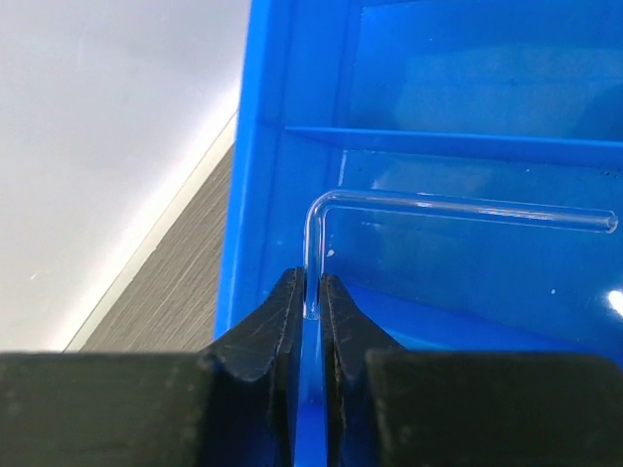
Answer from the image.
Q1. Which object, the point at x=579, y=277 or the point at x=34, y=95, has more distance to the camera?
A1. the point at x=34, y=95

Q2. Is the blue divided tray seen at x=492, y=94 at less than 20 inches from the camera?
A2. yes

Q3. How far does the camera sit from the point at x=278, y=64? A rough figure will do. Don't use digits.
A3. eight inches

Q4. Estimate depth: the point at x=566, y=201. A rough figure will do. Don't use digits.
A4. eight inches

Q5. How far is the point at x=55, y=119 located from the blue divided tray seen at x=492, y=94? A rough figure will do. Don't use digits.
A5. nine inches

